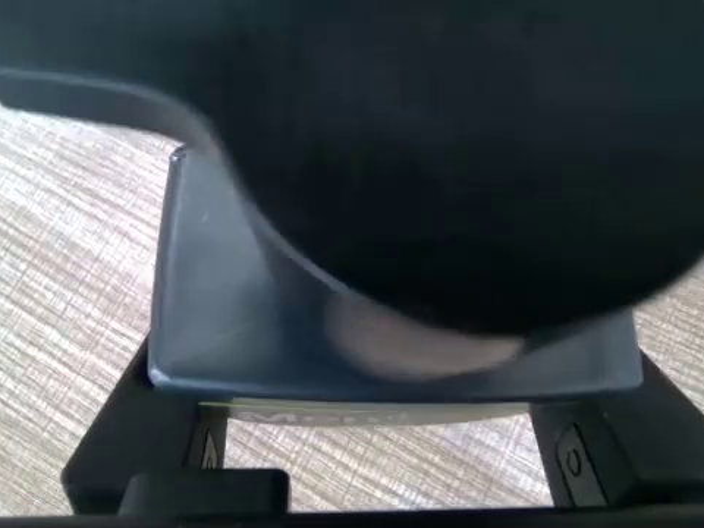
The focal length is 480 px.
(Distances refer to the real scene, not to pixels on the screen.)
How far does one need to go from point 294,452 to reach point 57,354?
0.095m

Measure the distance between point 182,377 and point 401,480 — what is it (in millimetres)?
107

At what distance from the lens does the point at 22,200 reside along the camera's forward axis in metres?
0.189

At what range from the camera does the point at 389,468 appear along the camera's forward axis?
0.511ft

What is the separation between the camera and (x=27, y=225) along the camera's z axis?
0.186 metres

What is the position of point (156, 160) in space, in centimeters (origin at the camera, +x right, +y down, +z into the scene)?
(-8.0, -4.2, 19.1)

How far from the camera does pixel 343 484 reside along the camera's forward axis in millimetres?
155

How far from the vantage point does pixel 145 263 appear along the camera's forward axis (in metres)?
0.180

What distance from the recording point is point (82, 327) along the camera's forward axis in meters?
0.173

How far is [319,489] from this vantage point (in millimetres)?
154

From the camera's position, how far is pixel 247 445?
0.521 ft

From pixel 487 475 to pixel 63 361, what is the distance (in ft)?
0.503

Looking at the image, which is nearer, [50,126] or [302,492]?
[302,492]

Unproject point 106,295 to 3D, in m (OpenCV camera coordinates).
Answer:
(-0.093, 0.012, 0.177)

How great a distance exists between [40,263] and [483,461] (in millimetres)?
179

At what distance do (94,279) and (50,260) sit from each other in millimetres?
21

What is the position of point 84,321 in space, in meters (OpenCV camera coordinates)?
(-0.100, 0.022, 0.174)

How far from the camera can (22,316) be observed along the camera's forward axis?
0.176m

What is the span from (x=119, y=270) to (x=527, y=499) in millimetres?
163
